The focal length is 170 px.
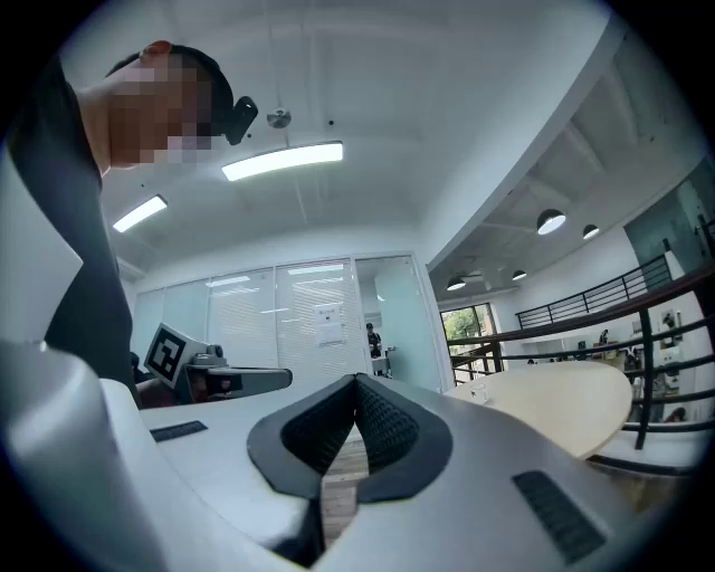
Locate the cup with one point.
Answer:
(477,392)

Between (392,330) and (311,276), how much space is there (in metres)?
1.59

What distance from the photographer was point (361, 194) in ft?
8.78

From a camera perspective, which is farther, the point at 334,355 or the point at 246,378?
the point at 334,355

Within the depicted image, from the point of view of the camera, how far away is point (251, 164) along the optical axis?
121.3cm

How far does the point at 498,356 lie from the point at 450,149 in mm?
2315

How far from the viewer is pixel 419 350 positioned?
7.452ft

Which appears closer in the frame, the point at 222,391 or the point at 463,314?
the point at 222,391

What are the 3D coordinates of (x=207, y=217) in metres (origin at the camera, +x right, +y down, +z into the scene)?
(-2.704, -1.309, 2.296)

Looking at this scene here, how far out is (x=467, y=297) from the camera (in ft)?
17.28

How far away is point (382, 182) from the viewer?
8.174 feet

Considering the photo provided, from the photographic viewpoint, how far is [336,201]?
262.5cm

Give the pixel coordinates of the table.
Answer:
[559,408]

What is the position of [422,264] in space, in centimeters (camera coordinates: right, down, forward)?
(96.7, -38.6, 241.2)

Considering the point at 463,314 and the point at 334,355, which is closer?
the point at 334,355

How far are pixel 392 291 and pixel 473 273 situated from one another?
322.8 cm

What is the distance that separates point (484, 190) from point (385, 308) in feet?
7.35

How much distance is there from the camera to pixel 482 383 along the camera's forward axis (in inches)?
35.23

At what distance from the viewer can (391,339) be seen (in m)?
2.80
